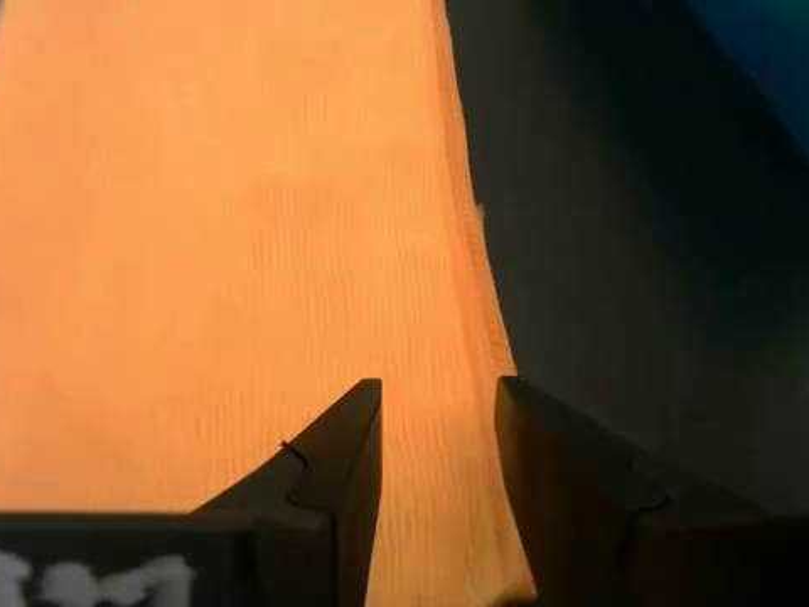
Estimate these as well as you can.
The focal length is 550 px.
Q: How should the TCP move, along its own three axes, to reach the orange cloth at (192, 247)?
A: Left 6.6 centimeters; up 1.7 centimeters; forward 5.7 centimeters
